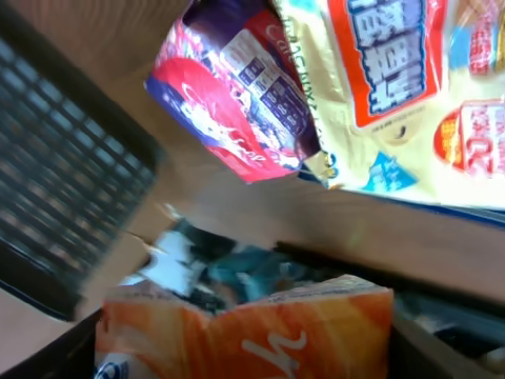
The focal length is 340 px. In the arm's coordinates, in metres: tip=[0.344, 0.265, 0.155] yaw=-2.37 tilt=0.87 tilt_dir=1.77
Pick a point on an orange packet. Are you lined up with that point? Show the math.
Orange packet: at (251, 317)
Where the gripper would land if lowered straight down: (413, 43)
Gap right in the image ≈ 0.003 m
Gap up in the image ≈ 0.023 m (as if seen from straight overhead; perspective puts the point's pixel below the landing spot)
Image right, in the arm's axes = (cos(yaw), sin(yaw)) = (cos(-2.37), sin(-2.37)) = (-0.717, -0.697)
Image up, in the arm's axes = (-sin(yaw), cos(yaw)) = (0.697, -0.717)
Move = gap right × image right + gap up × image up = 0.003 × (-0.717, -0.697) + 0.023 × (0.697, -0.717) = (0.014, -0.019) m
New position = tip + move = (0.344, 0.265) + (0.014, -0.019) = (0.358, 0.246) m
Length of the move = √(0.014² + (-0.019)²) = 0.024 m
Lined up (within 0.02 m)? 0.024 ≥ 0.02, so no
